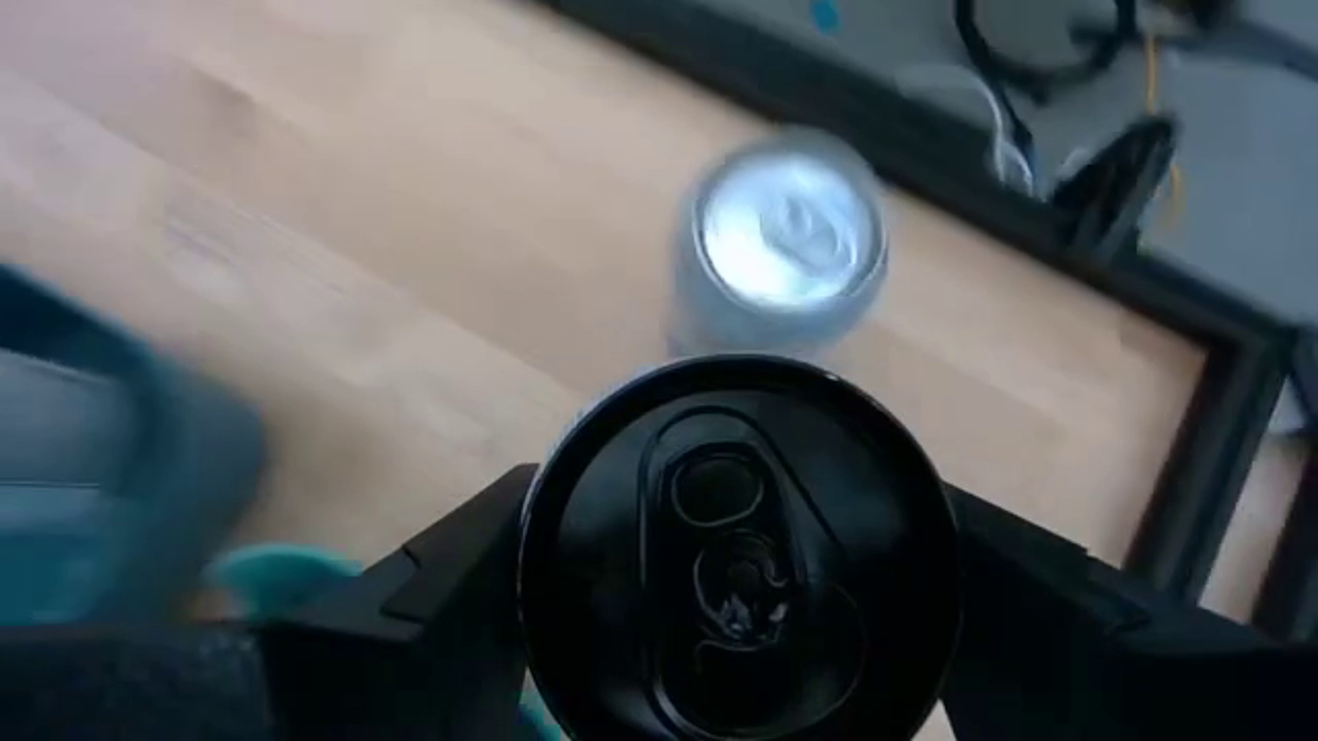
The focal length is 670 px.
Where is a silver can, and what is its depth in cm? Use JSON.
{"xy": [779, 260], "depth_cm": 18.1}
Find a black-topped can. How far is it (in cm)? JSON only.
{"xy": [738, 587], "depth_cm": 8.3}
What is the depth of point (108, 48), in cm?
32.6
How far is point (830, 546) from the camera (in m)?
0.084
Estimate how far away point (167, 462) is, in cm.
21.2
